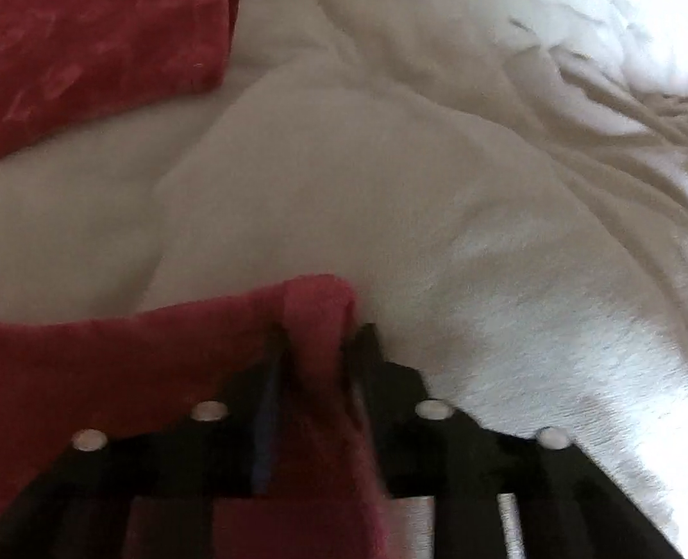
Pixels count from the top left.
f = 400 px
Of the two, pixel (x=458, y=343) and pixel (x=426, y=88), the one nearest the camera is pixel (x=458, y=343).
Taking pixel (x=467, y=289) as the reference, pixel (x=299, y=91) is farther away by 6 centimetres.
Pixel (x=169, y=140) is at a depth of 18 centimetres.
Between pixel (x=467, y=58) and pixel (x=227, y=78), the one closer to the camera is pixel (x=227, y=78).
